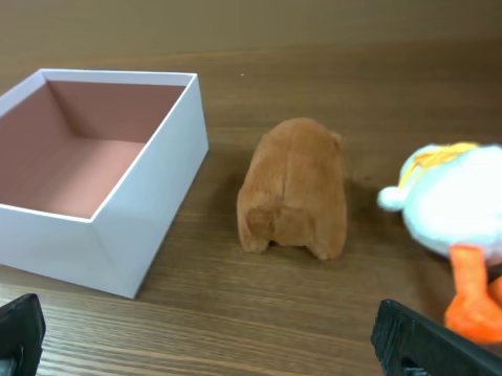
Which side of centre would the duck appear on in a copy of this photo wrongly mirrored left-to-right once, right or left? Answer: Left
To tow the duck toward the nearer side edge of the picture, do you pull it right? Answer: Yes
